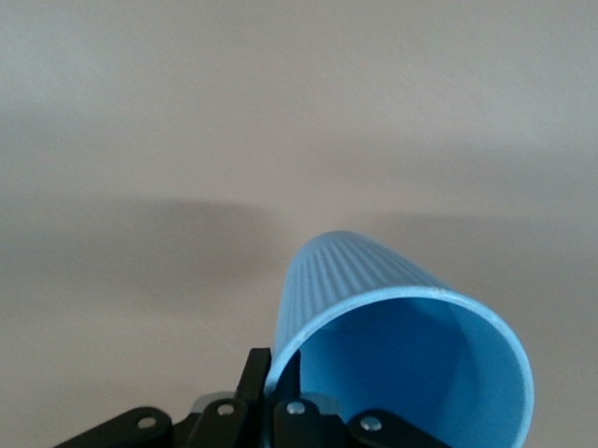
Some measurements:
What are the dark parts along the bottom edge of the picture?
They are the black fingers of your gripper, with visible screw heads.
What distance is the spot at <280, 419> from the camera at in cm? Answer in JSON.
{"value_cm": 11.4}
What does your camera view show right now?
Your black gripper fingers are at the rim of a light blue ribbed cup, with a plain greyish surface behind it.
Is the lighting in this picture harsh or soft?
The lighting is soft and rather dim, with blurry shadows on the pale surface.
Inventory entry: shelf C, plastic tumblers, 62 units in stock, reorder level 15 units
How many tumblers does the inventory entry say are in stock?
62 units
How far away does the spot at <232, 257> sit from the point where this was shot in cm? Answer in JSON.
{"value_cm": 31.8}
